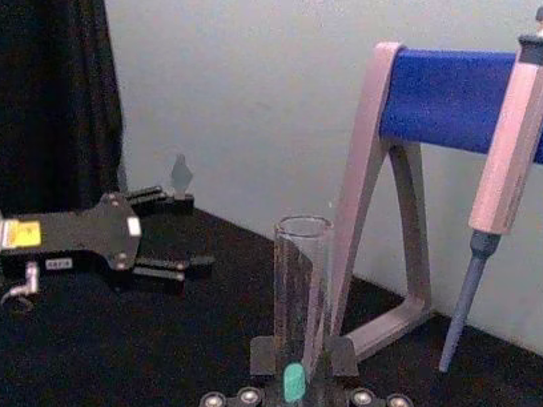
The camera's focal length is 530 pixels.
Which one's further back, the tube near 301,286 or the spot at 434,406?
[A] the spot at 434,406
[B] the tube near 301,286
[A] the spot at 434,406
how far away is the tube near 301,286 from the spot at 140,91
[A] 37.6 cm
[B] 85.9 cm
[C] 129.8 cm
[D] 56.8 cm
[B] 85.9 cm
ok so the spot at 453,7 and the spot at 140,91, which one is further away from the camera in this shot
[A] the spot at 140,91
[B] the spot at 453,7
[A] the spot at 140,91
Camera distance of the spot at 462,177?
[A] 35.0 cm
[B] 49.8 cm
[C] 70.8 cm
[B] 49.8 cm
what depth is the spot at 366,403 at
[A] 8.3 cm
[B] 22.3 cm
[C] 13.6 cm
[C] 13.6 cm
